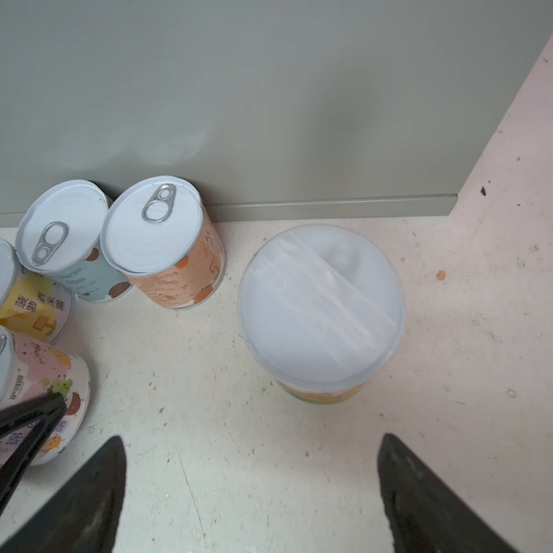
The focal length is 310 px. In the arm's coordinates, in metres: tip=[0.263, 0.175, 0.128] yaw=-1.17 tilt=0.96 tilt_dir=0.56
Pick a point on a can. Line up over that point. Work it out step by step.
Can: at (60, 227)
Going straight down, the gripper lands at: (284, 448)
Offset right in the image ≈ -0.151 m
Offset up in the image ≈ 0.138 m
Image right, in the arm's axes = (cos(yaw), sin(yaw)) = (cos(-1.17), sin(-1.17)) = (0.390, -0.921)
Image up, in the arm's axes = (-sin(yaw), cos(yaw)) = (0.921, 0.390)
Move = offset right · image right + offset up · image up = -0.151 · (0.390, -0.921) + 0.138 · (0.921, 0.390) = (0.068, 0.193) m
Target = tip + move = (0.263, 0.175) + (0.068, 0.193) = (0.331, 0.368) m
Distance to move = √(0.068² + 0.193²) = 0.205 m
Lined up before moving (within 0.02 m)? 0.205 ≥ 0.02, so no
